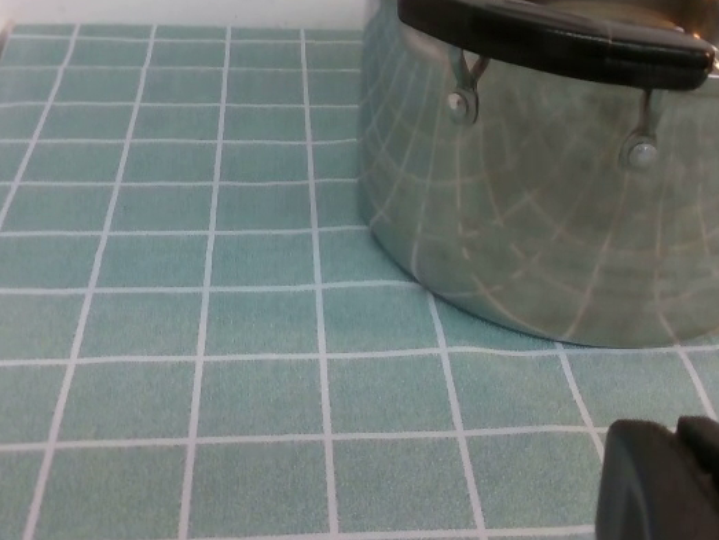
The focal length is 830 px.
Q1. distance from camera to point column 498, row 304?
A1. ~344mm

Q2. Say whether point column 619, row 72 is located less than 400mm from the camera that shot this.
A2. yes

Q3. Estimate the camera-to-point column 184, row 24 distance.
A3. ~585mm

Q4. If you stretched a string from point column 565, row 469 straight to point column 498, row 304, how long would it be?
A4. ~74mm

